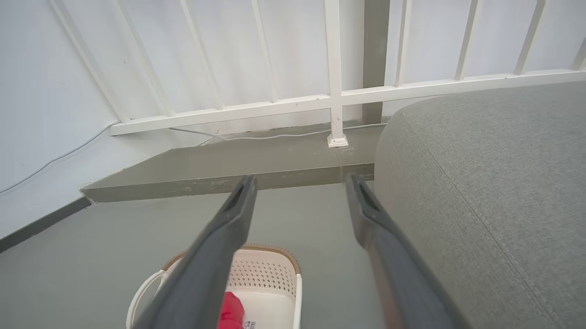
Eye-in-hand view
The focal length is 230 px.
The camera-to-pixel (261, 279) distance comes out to 47.7 cm.
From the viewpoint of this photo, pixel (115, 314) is 51.4 cm away.
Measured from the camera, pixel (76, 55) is 69.9 cm away.
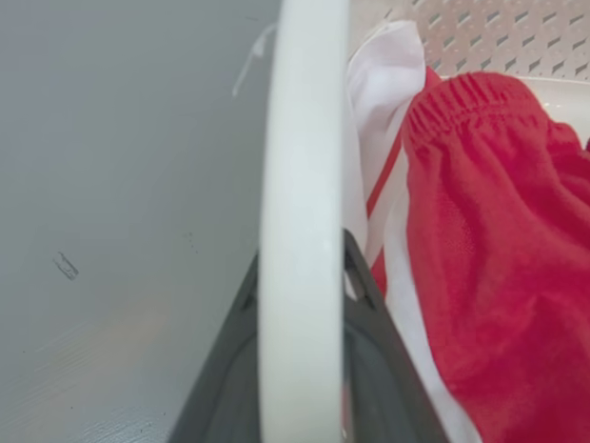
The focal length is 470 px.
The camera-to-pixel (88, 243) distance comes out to 36.6 cm.
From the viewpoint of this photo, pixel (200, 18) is 39.3 cm away.
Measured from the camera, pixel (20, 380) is 34.9 cm away.
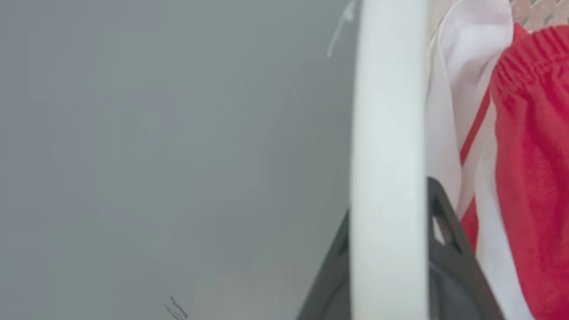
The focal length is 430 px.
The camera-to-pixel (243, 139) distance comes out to 39.1 cm.
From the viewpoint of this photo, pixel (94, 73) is 42.1 cm away.
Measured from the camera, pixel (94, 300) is 38.8 cm away.
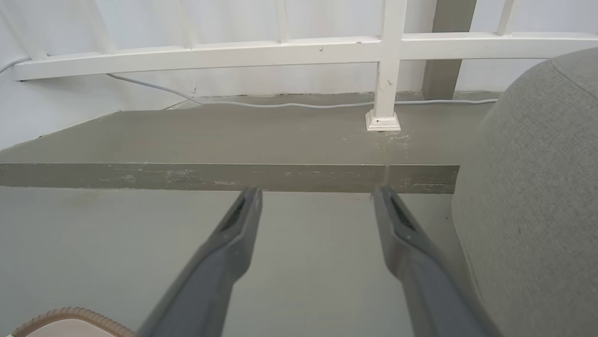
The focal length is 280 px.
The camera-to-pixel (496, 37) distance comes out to 48.8 cm.
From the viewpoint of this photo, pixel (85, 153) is 65.4 cm away.
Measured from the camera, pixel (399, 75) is 79.0 cm away.
